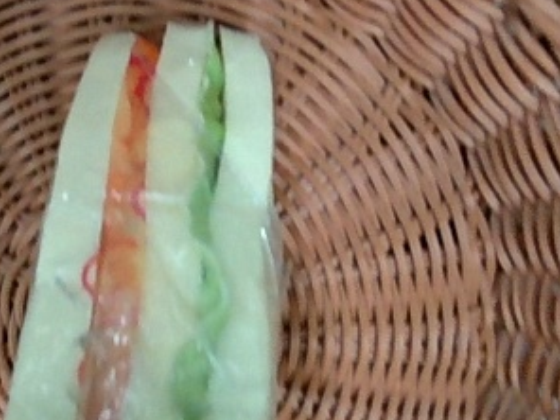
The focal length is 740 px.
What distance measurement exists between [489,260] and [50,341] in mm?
131

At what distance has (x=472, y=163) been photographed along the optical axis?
8.27 inches

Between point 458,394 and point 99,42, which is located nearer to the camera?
point 99,42

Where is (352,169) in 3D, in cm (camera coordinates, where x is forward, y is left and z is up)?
(21.2, -2.0, 1.2)

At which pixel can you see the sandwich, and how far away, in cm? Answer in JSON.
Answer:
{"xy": [148, 362], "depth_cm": 13.0}

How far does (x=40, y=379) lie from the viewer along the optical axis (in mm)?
127

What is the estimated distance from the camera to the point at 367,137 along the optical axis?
21.1 cm

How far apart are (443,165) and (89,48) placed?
10.6 centimetres

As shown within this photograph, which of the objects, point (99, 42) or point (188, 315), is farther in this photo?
point (99, 42)

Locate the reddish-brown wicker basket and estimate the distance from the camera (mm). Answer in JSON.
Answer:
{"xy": [479, 210], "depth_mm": 213}

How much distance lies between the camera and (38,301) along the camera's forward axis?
13.8cm

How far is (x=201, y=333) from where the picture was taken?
0.137 meters

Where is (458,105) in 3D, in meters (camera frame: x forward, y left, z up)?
(0.201, -0.046, 0.028)

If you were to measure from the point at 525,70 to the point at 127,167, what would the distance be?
0.311 feet

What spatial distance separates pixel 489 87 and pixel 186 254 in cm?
9.1

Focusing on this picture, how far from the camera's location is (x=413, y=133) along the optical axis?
0.211 meters

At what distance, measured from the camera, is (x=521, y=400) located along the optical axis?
0.213m

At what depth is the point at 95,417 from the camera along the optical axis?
12.2cm

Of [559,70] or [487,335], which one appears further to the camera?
[487,335]
